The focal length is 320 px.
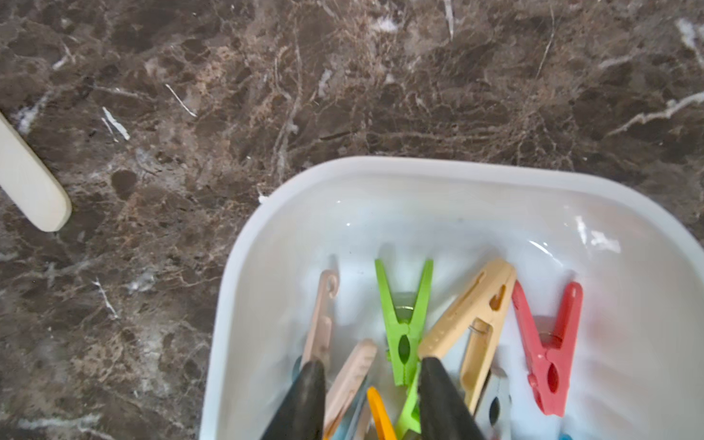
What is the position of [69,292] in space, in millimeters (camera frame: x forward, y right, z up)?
(198, -162, -38)

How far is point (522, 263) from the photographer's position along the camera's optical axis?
15.7cm

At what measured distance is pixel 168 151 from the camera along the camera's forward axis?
0.637 feet

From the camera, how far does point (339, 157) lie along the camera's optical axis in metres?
0.180

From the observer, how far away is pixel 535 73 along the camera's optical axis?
0.548ft

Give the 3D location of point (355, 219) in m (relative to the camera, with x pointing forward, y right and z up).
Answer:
(0.164, 0.002, 0.001)

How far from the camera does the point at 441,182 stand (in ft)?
0.366

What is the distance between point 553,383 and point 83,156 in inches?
11.02

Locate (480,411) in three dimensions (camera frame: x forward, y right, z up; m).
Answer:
(0.149, 0.059, -0.080)

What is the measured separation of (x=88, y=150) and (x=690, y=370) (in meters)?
0.299

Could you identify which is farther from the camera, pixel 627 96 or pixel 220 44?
pixel 220 44

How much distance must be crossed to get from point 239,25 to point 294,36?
35mm

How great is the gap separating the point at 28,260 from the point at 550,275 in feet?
0.955

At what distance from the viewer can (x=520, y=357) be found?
160mm

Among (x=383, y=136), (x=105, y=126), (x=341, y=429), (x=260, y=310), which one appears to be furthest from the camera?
(x=105, y=126)

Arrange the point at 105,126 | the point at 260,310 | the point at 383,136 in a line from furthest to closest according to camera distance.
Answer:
the point at 105,126
the point at 383,136
the point at 260,310

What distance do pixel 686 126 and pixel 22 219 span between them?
1.239 ft

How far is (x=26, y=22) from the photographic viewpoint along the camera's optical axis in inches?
8.36

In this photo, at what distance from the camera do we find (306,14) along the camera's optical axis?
18.7cm

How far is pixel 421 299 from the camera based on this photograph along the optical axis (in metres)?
0.156

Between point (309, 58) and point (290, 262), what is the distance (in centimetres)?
11.3

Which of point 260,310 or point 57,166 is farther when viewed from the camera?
point 57,166

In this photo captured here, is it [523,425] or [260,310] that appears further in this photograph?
[523,425]
